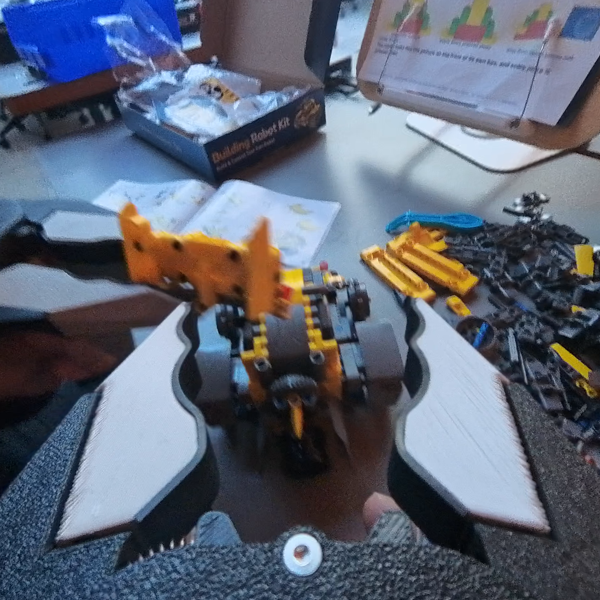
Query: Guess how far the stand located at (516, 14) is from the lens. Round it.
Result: 39cm.
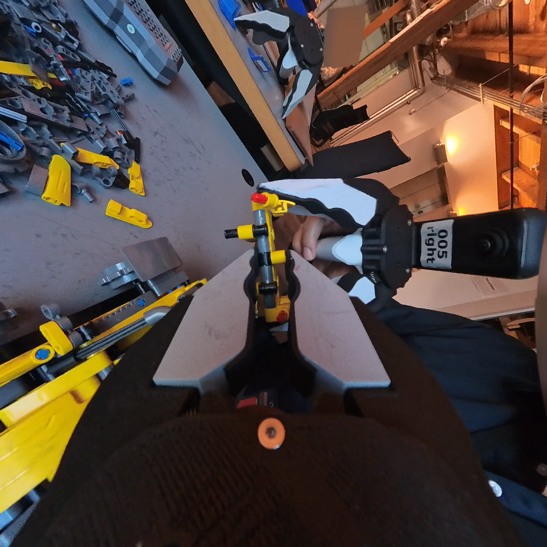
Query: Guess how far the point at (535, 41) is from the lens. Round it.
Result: 316cm.
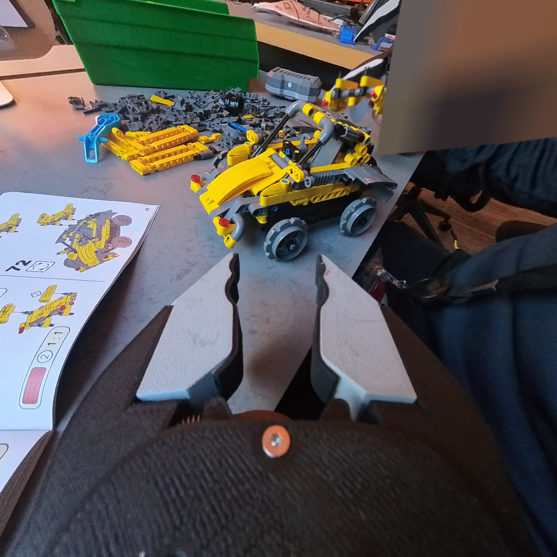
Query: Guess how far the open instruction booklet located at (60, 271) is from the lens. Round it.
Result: 16cm.
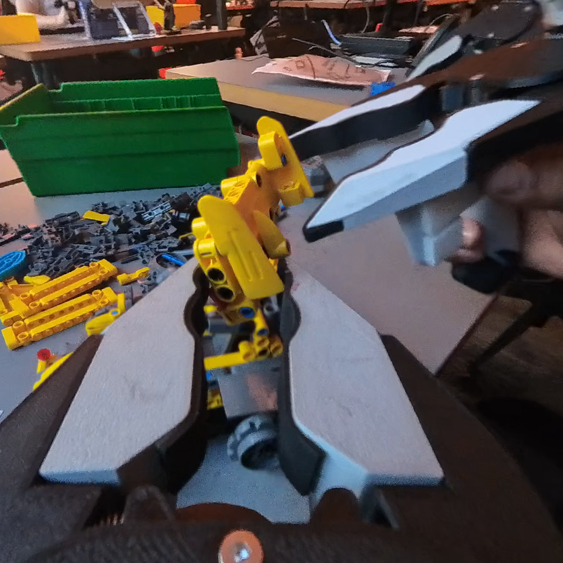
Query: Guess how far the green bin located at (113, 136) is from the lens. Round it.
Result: 45cm.
